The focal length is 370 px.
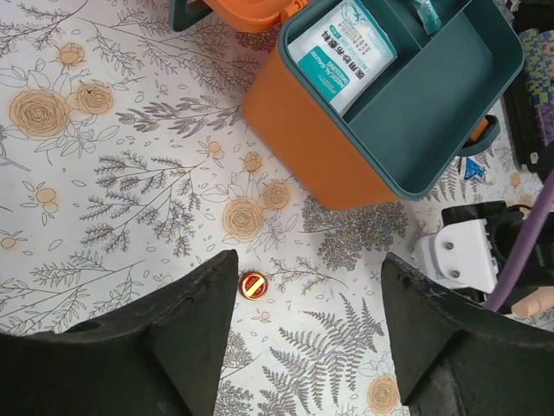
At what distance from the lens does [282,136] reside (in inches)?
12.90

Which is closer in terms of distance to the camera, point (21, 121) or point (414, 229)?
point (21, 121)

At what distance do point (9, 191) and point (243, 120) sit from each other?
19.6 centimetres

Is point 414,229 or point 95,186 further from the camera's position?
point 414,229

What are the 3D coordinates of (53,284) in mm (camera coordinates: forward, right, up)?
(301, -171, -59)

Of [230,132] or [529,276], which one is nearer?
[529,276]

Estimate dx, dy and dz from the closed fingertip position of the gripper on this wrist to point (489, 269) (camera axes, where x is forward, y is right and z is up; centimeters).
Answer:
(9.3, 13.4, -2.2)

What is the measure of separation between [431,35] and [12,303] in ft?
1.316

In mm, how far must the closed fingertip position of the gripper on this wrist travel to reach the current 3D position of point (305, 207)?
231

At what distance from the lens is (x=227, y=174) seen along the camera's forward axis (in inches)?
13.99

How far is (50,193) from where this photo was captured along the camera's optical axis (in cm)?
30.8

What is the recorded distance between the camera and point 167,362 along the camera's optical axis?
8.0 centimetres

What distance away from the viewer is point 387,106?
29.4 cm

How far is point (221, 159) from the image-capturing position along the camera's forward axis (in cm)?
35.5

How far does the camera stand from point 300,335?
36.1cm

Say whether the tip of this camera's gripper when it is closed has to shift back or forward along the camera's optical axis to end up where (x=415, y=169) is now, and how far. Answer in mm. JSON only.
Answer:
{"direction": "forward", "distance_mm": 142}

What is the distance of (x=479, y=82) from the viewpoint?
0.337 metres

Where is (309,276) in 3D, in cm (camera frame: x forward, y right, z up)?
(37.1, 3.3, -6.8)

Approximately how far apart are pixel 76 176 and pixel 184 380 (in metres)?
0.273

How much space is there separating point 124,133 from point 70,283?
0.129 metres

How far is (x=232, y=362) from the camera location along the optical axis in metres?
0.337

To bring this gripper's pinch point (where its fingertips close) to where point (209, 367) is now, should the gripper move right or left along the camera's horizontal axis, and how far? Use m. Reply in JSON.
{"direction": "left", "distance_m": 0.032}

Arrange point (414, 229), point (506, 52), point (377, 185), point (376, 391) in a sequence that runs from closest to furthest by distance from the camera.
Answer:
1. point (377, 185)
2. point (506, 52)
3. point (376, 391)
4. point (414, 229)

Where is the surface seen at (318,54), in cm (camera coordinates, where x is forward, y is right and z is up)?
(27.1, 3.0, 11.2)

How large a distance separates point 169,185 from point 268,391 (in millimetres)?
209

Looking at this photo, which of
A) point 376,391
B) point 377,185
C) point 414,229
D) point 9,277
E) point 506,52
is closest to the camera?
point 377,185

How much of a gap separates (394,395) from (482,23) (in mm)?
388
